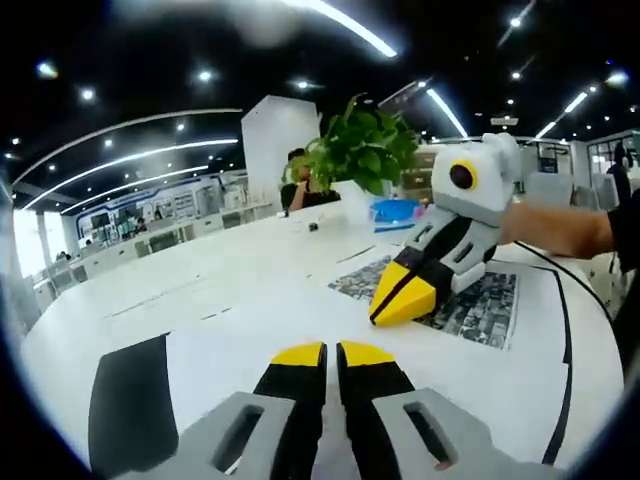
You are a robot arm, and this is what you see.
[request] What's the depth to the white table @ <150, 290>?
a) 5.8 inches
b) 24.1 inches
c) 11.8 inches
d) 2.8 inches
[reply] c
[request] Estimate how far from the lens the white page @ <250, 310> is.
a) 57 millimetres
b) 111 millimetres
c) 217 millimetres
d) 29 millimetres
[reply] c
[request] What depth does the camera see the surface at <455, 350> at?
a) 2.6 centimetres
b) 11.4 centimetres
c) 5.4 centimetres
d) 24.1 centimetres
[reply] b
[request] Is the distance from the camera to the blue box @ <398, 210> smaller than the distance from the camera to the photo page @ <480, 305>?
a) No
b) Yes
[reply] a
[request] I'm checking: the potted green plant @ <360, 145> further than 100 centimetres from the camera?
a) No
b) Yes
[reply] a
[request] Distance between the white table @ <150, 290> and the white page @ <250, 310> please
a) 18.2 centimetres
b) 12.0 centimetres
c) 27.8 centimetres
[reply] c
